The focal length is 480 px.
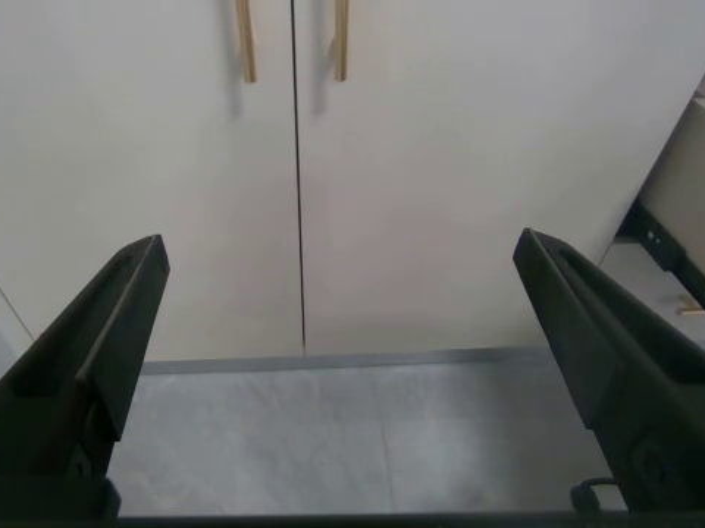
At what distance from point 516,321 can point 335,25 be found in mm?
505

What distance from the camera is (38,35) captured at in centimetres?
37.4

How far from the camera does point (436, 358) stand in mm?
840

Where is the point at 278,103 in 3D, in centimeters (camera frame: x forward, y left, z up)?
(44.7, 7.1, 15.2)

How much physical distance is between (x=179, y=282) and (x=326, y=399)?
0.330 m

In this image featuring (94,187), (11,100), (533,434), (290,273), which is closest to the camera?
(11,100)

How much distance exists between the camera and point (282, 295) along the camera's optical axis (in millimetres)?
627

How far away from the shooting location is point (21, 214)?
1.589 ft

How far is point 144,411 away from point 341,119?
0.566 meters

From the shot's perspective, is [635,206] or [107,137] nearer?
[107,137]

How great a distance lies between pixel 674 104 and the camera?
0.514 meters

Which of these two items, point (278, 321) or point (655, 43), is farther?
point (278, 321)

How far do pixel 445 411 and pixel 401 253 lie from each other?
0.323 metres

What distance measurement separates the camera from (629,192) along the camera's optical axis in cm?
58.7

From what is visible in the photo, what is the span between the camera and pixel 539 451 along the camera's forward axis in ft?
2.446

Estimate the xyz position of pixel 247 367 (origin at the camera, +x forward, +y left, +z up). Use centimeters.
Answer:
(79.9, 18.2, -17.8)

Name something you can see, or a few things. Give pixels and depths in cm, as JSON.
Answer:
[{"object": "grey floor", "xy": [325, 439], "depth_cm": 73.2}, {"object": "double cabinet doors", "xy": [457, 175], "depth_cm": 53.4}]

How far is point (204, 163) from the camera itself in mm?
478
